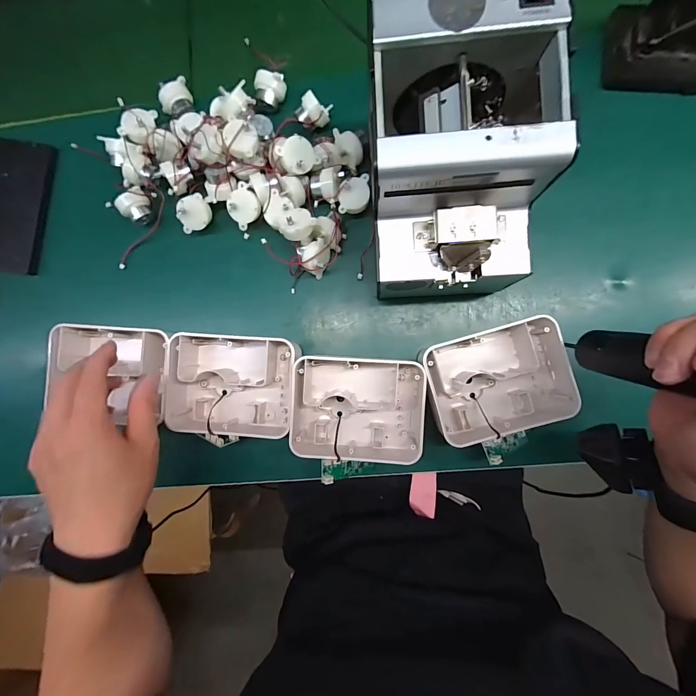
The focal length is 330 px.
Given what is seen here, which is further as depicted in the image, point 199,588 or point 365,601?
point 199,588

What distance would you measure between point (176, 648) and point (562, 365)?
4.177 feet

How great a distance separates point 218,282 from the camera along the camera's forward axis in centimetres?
37.8

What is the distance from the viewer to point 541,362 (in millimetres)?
334

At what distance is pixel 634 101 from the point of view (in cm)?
38.0

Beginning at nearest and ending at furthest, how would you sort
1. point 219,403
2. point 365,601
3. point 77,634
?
point 77,634 → point 365,601 → point 219,403

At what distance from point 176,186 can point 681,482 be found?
0.494 meters

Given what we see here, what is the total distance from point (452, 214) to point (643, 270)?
9.46 inches

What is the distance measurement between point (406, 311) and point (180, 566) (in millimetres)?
687

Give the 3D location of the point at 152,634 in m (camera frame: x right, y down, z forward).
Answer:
(-0.170, 0.251, 0.285)

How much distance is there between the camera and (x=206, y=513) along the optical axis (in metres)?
0.683

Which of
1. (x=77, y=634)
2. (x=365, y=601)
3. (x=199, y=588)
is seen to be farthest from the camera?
(x=199, y=588)

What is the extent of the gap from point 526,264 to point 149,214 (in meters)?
0.384

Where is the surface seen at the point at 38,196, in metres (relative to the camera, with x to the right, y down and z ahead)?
(-0.352, -0.172, 0.381)

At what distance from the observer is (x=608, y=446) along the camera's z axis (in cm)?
24.7

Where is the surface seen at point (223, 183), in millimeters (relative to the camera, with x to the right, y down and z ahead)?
(-128, -169, 341)

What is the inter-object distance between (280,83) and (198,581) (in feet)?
4.225

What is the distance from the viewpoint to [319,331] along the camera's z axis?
14.30 inches

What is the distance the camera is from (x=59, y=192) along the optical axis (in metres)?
0.384

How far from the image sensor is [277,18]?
418 millimetres

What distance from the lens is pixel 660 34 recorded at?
0.304 metres

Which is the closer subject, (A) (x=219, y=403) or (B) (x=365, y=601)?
(B) (x=365, y=601)

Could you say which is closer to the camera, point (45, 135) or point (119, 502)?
point (119, 502)
